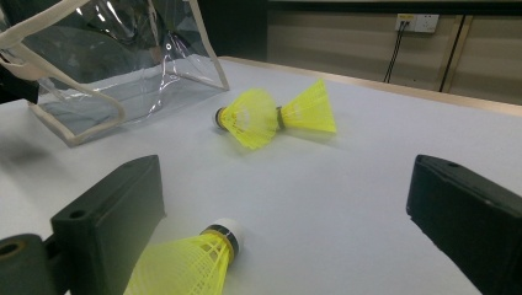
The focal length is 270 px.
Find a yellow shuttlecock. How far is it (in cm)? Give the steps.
Location: (246, 118)
Edge pixels: (236, 99), (267, 143)
Apparent span = √((267 − 236)² + (143 − 99)²) = 54 px
Real span ≈ 6.0 cm
Distance from the camera = focal length × real span ÷ apparent span = 270 × 6.0 ÷ 54 = 30.0 cm
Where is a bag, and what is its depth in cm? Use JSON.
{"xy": [106, 39], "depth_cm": 31.2}
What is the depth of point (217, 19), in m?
1.085
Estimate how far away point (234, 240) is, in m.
0.164
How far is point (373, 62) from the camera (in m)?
1.440
